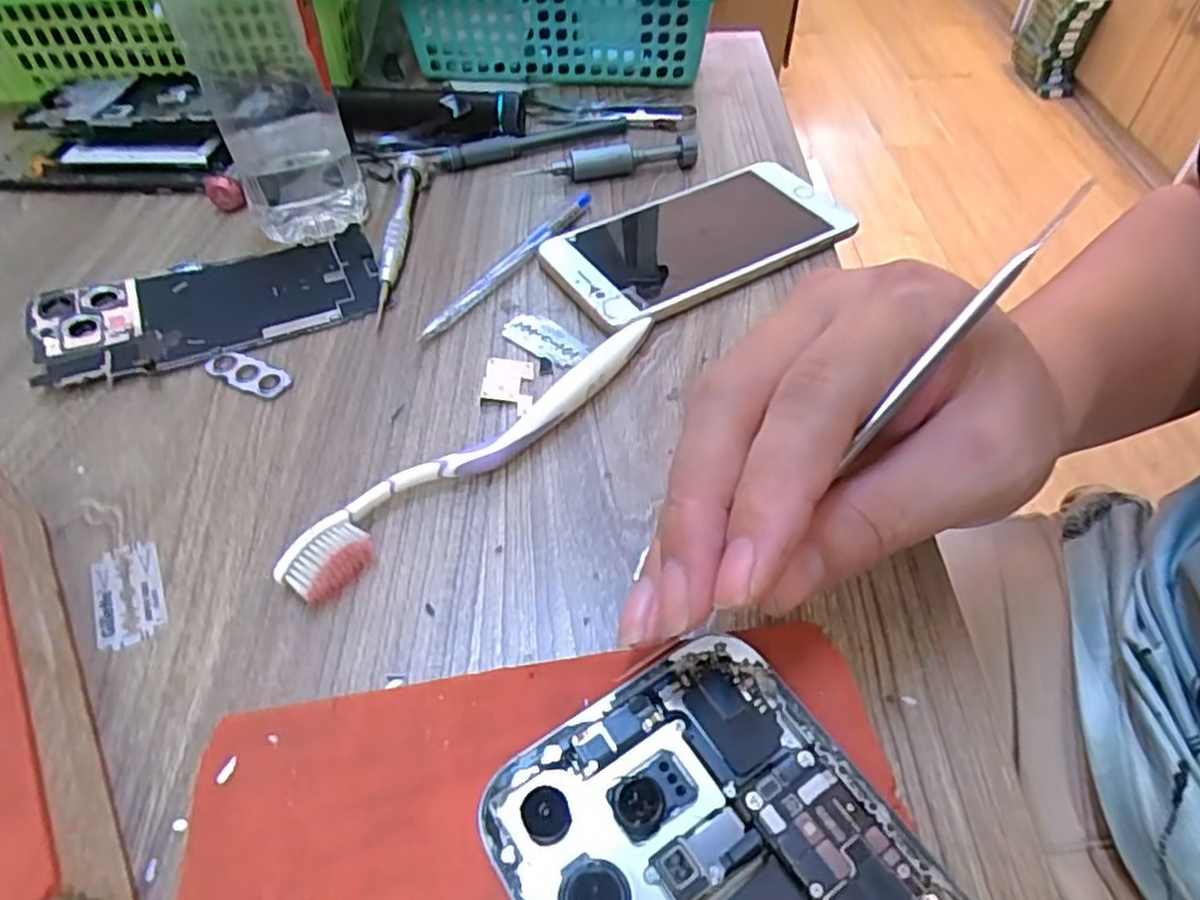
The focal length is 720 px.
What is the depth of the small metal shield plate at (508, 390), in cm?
30.8
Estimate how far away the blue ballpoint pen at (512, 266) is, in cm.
36.1
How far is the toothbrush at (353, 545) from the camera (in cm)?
28.3
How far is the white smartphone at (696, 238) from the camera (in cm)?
36.9
